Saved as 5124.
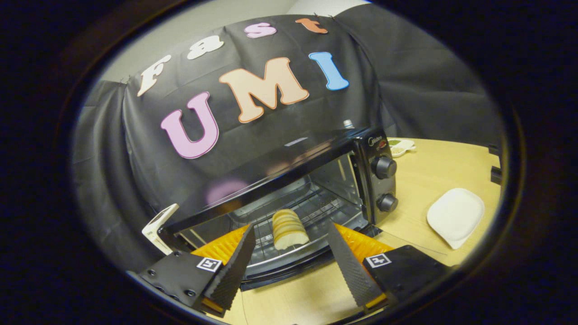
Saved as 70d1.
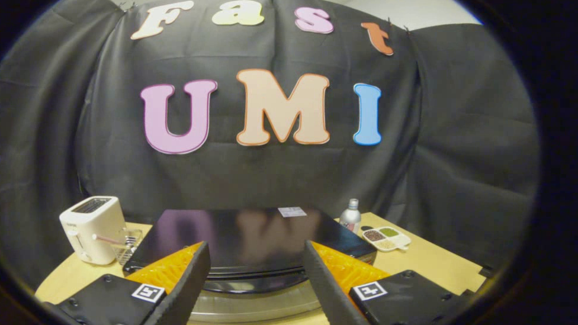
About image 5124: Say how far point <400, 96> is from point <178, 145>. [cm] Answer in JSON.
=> {"estimate_cm": 129.9}
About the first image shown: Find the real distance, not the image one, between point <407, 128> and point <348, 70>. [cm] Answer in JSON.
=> {"estimate_cm": 57.1}
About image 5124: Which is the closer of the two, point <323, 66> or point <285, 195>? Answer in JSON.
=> {"estimate": "point <285, 195>"}
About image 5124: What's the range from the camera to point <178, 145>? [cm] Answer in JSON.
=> {"estimate_cm": 55.0}
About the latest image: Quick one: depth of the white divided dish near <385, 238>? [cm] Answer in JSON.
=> {"estimate_cm": 54.4}
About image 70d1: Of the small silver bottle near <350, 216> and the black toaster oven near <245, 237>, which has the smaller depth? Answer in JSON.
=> {"estimate": "black toaster oven"}
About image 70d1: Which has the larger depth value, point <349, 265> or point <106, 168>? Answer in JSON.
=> {"estimate": "point <106, 168>"}
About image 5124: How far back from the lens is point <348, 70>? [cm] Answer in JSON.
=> {"estimate_cm": 64.1}
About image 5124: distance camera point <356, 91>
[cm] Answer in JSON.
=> {"estimate_cm": 68.4}
